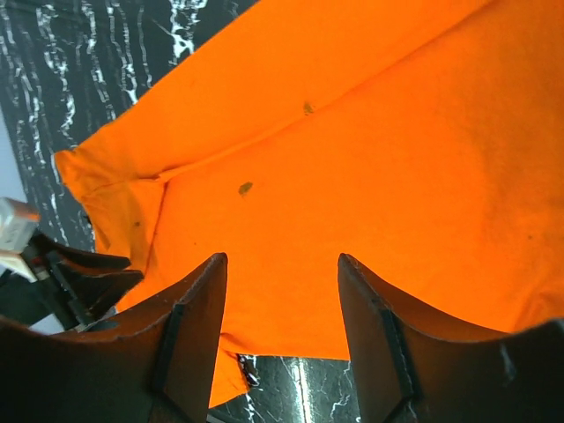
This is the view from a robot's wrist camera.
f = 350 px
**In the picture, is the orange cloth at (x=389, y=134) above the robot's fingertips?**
Yes.

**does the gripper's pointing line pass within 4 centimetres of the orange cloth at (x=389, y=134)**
No.

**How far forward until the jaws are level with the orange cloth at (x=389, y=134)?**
About 131 millimetres.

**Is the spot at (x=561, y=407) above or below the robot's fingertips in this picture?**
Below.

